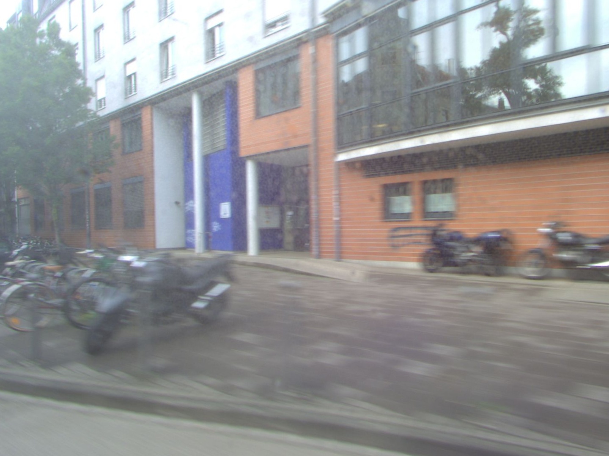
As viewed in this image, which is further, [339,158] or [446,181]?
[339,158]

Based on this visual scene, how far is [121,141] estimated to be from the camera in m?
23.2

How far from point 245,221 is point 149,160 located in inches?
272

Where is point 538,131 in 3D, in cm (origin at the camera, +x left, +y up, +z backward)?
(-495, 198, -844)

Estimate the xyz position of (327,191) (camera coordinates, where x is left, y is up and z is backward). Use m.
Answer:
(-0.74, 1.14, -13.30)

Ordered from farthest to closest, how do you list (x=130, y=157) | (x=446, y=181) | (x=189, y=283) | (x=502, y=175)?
(x=130, y=157), (x=446, y=181), (x=502, y=175), (x=189, y=283)

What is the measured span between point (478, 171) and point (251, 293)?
20.0ft

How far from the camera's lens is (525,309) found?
6.07 metres

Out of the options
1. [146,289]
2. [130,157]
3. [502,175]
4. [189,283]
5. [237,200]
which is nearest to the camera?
[146,289]

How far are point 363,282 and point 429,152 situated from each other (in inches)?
159

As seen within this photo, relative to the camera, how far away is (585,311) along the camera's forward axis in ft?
18.8

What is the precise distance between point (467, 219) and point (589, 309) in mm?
4405

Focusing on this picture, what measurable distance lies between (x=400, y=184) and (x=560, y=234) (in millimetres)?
4543

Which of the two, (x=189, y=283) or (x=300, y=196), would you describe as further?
(x=300, y=196)

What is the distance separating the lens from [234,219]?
17348 millimetres

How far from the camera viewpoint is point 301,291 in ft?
27.8

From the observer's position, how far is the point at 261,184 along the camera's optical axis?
18.1 metres

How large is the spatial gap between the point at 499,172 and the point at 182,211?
1655cm

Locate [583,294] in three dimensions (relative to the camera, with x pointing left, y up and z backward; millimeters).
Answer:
(-4890, -1111, -6879)

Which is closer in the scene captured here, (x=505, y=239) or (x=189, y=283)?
(x=189, y=283)

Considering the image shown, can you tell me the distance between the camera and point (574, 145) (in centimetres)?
853

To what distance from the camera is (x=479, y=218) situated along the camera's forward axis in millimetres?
9897

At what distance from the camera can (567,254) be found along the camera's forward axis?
26.0ft
